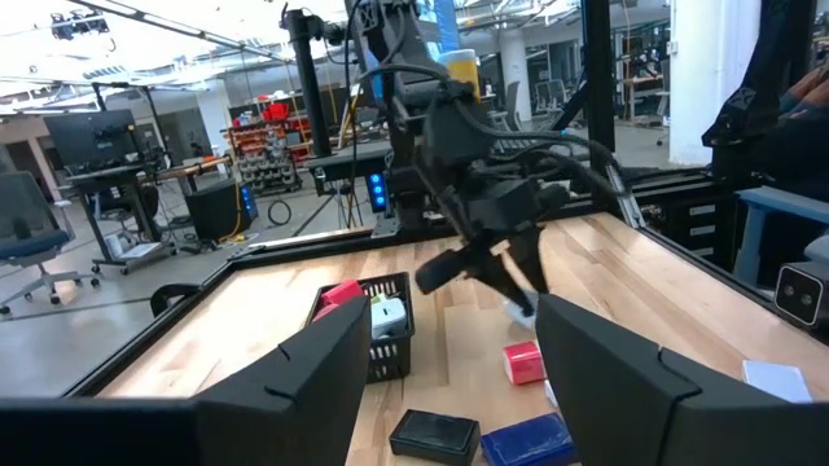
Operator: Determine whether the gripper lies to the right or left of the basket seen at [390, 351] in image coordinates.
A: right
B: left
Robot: A: right
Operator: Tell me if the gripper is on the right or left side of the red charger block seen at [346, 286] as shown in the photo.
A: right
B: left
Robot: A: right
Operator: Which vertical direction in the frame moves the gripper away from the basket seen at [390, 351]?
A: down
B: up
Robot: B: up
